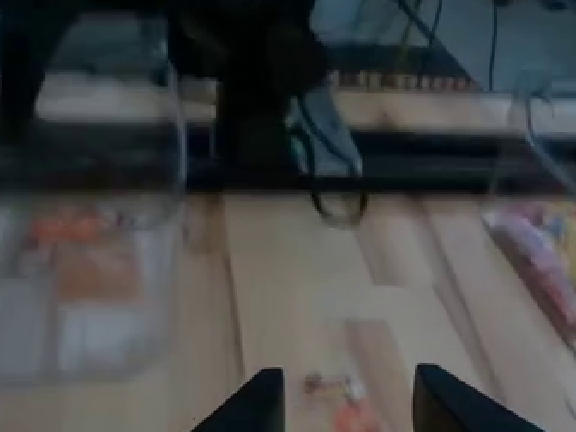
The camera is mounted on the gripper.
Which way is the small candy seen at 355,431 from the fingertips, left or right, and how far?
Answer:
Right by 2.7 cm.
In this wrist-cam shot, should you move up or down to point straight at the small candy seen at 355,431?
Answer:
Down.
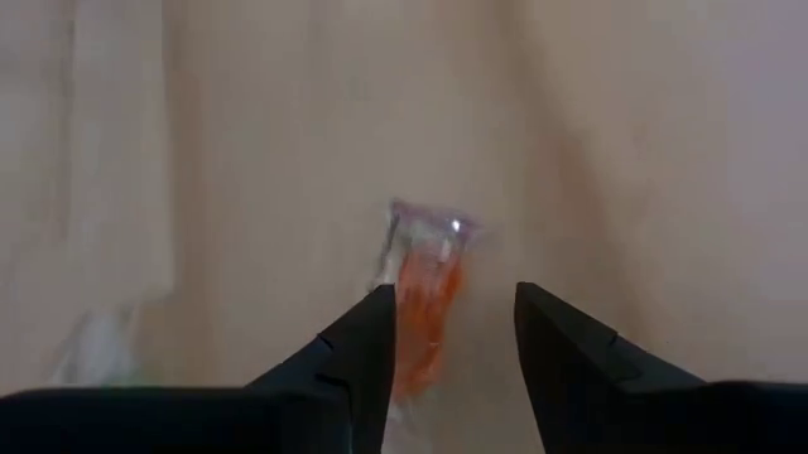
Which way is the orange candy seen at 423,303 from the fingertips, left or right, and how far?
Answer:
Left by 0.6 cm.
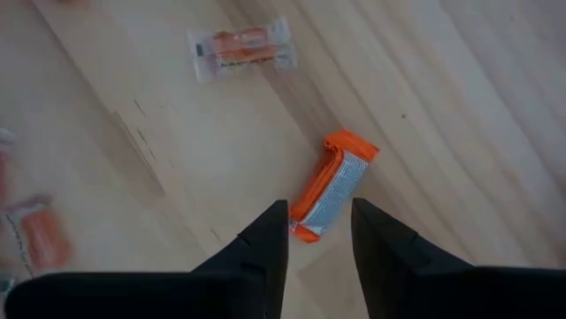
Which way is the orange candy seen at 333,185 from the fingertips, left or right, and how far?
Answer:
Right by 2.3 cm.
